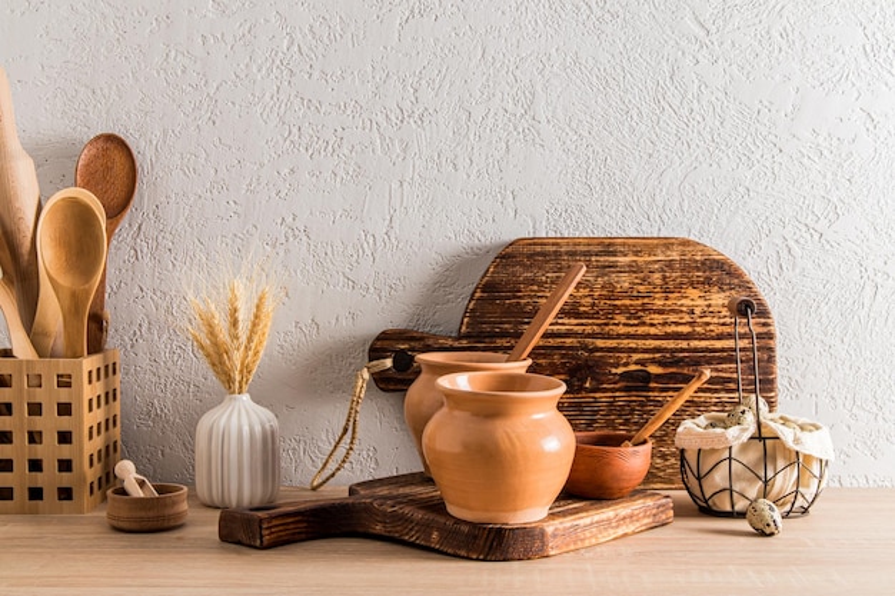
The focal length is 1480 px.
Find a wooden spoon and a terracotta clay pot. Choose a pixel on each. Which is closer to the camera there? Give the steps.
Wooden spoon: pixel (115, 199), depth ≈ 145.6 cm
Terracotta clay pot: pixel (499, 446), depth ≈ 120.2 cm
Comparison: 120.2 < 145.6
Closer to the camera: terracotta clay pot
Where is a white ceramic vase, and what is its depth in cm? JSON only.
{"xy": [238, 455], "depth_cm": 137.7}
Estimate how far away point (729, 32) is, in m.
1.457
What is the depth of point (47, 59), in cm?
147.3
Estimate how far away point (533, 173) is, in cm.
146.3
